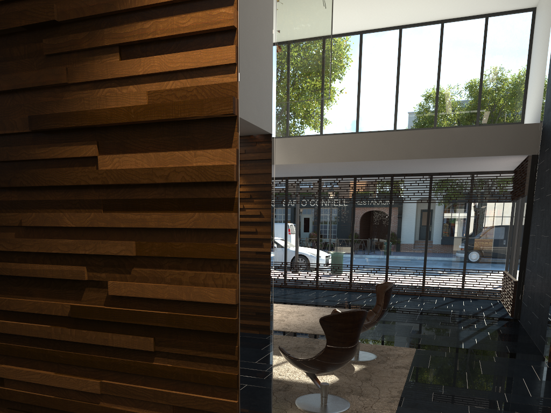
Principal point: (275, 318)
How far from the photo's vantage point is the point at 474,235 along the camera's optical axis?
10.4 metres

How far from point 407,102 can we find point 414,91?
0.89 feet

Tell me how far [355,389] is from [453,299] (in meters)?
6.91

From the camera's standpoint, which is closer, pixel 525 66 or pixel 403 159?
pixel 403 159

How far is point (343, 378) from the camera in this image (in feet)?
15.9

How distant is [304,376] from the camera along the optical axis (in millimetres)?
4900

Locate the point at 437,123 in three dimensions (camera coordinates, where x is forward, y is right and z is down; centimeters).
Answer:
(1028, 359, -430)

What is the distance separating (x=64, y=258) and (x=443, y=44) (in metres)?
10.9

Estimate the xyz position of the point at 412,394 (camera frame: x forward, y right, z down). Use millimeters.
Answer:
(4440, 1315, 733)

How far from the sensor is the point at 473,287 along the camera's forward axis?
34.8ft

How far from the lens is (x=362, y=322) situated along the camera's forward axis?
3753 millimetres

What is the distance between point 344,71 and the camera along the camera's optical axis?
10778mm

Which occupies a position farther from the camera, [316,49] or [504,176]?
[504,176]

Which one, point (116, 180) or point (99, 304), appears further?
point (99, 304)

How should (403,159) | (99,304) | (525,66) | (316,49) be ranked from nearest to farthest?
(99,304), (316,49), (403,159), (525,66)

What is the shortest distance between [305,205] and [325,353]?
8500mm

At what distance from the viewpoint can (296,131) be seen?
1141 centimetres

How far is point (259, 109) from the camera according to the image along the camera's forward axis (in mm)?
1513

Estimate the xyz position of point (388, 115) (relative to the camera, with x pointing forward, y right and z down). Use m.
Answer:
(10.61, 2.58, -4.62)

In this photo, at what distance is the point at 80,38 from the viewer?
4.88 ft

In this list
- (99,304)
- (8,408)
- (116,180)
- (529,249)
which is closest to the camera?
(116,180)

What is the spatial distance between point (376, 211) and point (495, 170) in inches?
103

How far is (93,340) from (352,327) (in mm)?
2343
